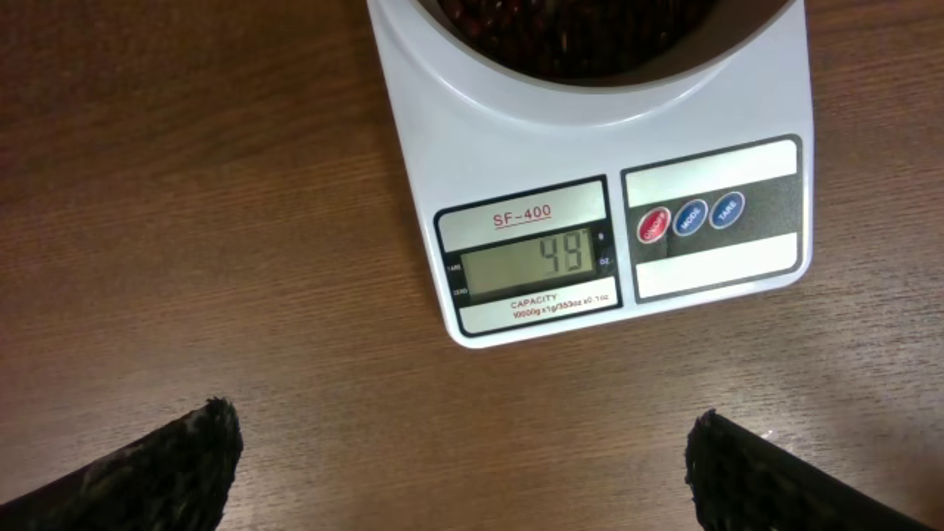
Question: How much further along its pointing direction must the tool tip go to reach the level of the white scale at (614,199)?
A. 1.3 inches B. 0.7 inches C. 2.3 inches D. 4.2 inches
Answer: D

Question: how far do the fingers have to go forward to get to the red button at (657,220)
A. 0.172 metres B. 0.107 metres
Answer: B

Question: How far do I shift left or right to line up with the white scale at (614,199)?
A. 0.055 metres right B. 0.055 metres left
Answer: A

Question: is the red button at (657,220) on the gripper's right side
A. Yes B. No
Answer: A

